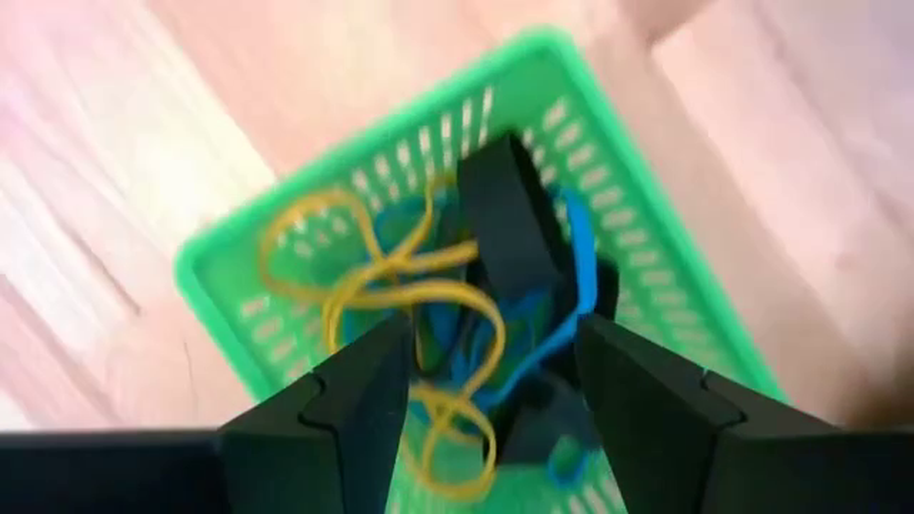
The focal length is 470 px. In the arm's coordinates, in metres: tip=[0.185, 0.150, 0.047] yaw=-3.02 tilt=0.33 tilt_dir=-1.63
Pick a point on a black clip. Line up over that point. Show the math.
Black clip: at (509, 227)
Spot straight below the gripper: (484, 313)
Error right in the picture ~ 0.006 m
Error up in the picture ~ 0.025 m
Picture right, in the arm's axes = (cos(yaw), sin(yaw)) = (cos(-3.02), sin(-3.02)) = (-0.993, -0.121)
Picture up, in the arm's axes = (-sin(yaw), cos(yaw)) = (0.121, -0.993)
Move = error right * picture right + error up * picture up = 0.006 * (-0.993, -0.121) + 0.025 * (0.121, -0.993) = (-0.003, -0.026) m
Goal = tip + move = (0.185, 0.150) + (-0.003, -0.026) = (0.182, 0.124) m
Distance to move = sqrt((-0.003)**2 + (-0.026)**2) = 0.026 m
Lined up to begin with (within 0.02 m)? 0.026 >= 0.02, so no
